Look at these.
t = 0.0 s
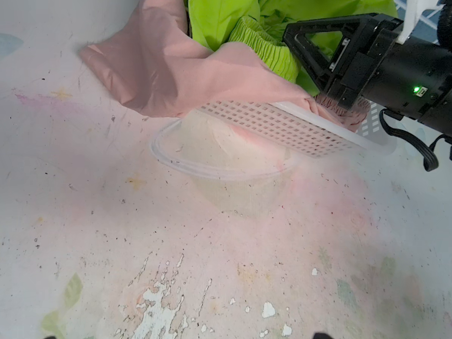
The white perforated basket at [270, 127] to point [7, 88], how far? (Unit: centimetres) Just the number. 34.3
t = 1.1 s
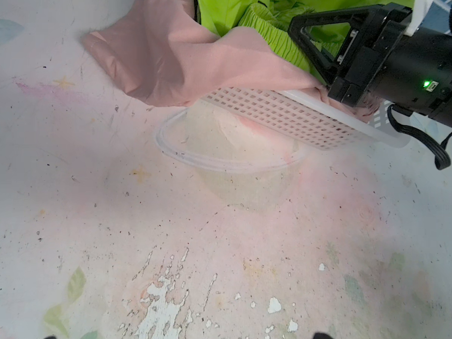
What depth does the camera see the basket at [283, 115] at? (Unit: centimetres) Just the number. 37.8
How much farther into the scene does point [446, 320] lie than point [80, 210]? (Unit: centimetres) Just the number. 23.8
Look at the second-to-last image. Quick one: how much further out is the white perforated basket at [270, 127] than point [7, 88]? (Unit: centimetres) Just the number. 12.8
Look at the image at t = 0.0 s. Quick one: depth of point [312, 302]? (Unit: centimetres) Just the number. 37.6
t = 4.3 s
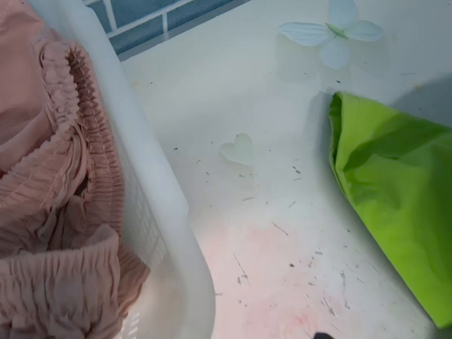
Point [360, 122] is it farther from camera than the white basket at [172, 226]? yep
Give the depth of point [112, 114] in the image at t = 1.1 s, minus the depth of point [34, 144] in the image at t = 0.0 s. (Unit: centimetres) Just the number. 4.6
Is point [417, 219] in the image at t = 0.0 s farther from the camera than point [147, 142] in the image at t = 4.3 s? yep
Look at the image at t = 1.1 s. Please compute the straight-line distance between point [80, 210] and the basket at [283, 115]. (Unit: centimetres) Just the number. 28.6
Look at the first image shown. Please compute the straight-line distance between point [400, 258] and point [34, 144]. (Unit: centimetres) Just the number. 61.0
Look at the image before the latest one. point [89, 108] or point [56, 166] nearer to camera point [56, 166]
